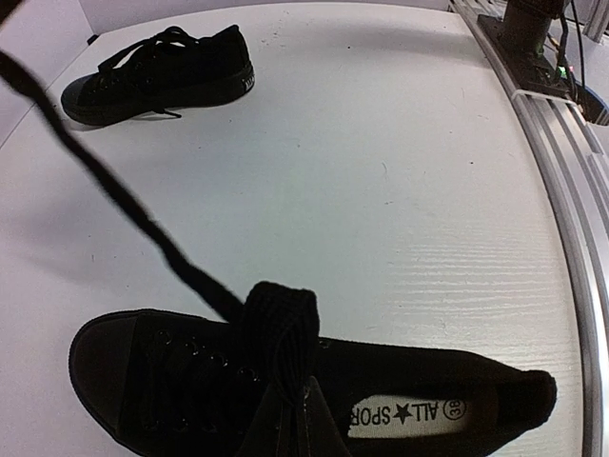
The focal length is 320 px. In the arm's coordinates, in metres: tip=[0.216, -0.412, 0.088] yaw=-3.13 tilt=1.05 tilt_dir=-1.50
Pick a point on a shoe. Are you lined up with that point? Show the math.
Shoe: pixel (174, 70)
Going straight down, the gripper lands at: (312, 401)
Error right in the image ≈ -0.125 m
Error up in the image ≈ 0.275 m
Image right, in the arm's axes = (cos(yaw), sin(yaw)) = (cos(-3.13), sin(-3.13)) = (-1.000, -0.012)
Image up, in the arm's axes = (-sin(yaw), cos(yaw)) = (0.012, -1.000)
Move = error right × image right + error up × image up = -0.125 × (-1.000, -0.012) + 0.275 × (0.012, -1.000) = (0.128, -0.274) m
New position = tip + move = (0.216, -0.412) + (0.128, -0.274) = (0.344, -0.686) m
Length of the move = √(0.128² + (-0.274)²) = 0.302 m
Lined up (within 0.02 m)? 0.302 ≥ 0.02, so no
